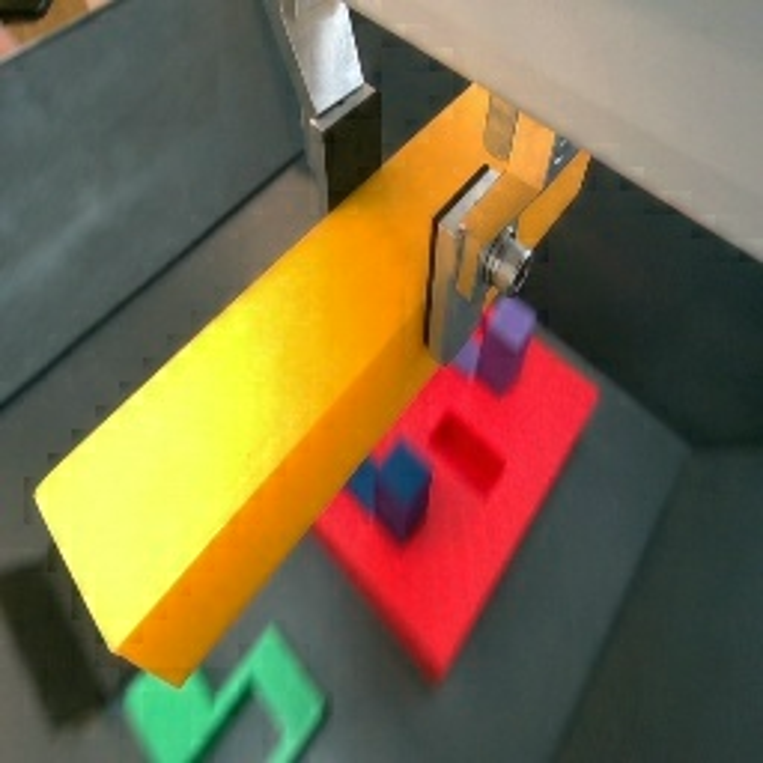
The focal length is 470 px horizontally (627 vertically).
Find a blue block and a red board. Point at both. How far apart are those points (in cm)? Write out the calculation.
Blue block: pixel (403, 481), depth ≈ 32.0 cm
Red board: pixel (496, 463), depth ≈ 40.1 cm
Offset in the image plane ≈ 8.5 cm
Depth offset = 40.1 - 32.0 = 8.1 cm
Straight-line distance = √(offset in the image plane² + depth offset²) = √(8.5² + 8.1²) = 11.7 cm
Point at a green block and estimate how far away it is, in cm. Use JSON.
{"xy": [171, 725], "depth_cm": 32.9}
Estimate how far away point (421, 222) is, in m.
0.15
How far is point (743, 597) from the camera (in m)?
0.33
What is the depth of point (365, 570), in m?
0.35
